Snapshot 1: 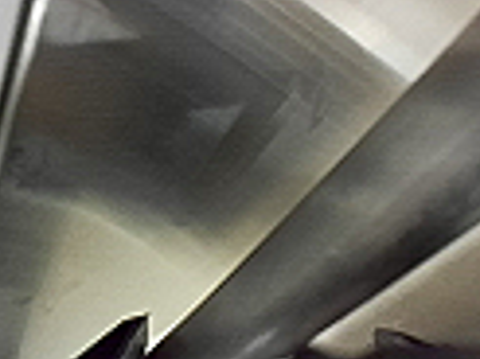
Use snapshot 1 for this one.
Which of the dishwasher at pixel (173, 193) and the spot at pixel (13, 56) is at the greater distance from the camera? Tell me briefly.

The dishwasher at pixel (173, 193), by depth.

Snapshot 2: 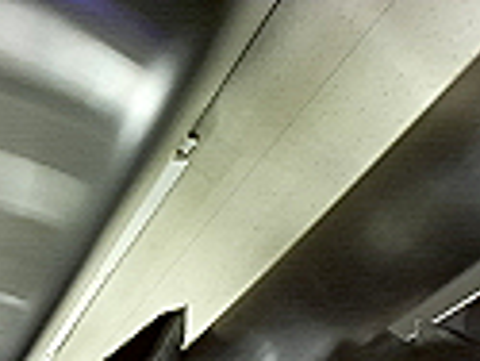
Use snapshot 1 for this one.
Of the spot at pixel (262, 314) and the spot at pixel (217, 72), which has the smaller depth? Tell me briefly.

Going with the spot at pixel (217, 72).

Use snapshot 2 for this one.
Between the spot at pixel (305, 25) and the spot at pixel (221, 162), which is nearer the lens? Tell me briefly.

The closer one is the spot at pixel (305, 25).

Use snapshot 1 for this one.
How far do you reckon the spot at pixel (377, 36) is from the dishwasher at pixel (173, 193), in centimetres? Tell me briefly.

It's about 10.9 centimeters.

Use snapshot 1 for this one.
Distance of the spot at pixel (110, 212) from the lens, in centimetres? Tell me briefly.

Approximately 17.7 centimeters.

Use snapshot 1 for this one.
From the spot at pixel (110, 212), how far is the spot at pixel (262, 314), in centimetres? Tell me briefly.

Just about 9.1 centimeters.

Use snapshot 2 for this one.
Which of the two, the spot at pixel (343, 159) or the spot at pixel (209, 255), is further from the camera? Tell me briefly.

The spot at pixel (209, 255) is farther.

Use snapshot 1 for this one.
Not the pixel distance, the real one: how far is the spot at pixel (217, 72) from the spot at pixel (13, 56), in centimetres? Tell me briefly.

They're about 7.0 centimeters apart.

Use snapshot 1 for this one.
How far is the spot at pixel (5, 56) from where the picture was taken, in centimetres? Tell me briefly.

Somewhere near 11.1 centimeters.

